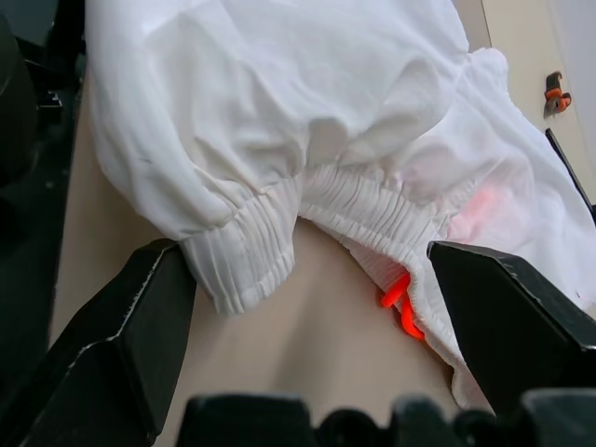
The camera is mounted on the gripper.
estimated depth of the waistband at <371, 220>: 137 mm
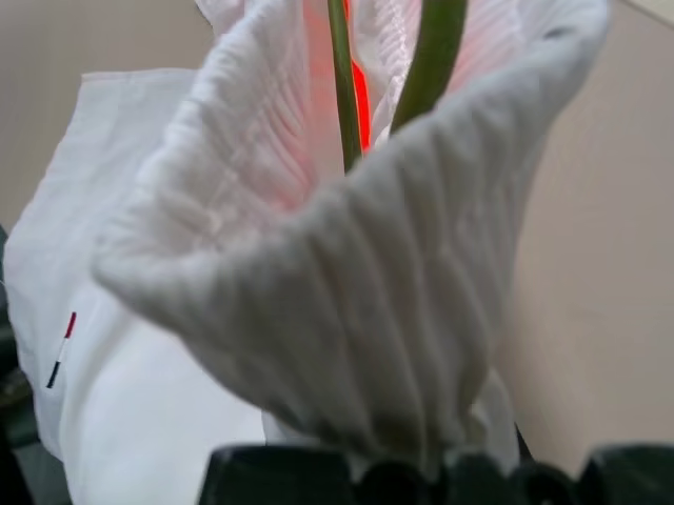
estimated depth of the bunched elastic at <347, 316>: 76 mm
